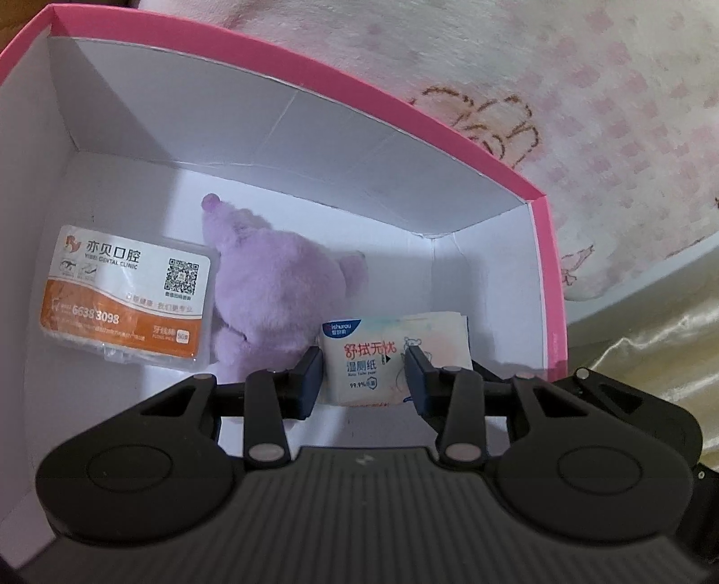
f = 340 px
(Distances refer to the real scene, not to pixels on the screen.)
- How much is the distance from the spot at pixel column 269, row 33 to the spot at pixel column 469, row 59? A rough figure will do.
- ~9 cm
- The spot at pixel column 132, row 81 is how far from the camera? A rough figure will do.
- ~10 cm
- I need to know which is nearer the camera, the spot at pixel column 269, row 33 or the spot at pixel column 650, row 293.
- the spot at pixel column 269, row 33
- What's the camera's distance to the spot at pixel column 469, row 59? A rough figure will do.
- ~12 cm
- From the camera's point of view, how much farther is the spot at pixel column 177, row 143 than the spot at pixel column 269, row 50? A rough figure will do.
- ~5 cm
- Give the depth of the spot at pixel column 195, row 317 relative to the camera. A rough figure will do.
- ~14 cm
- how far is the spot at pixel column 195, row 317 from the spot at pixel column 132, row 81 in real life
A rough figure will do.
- ~11 cm
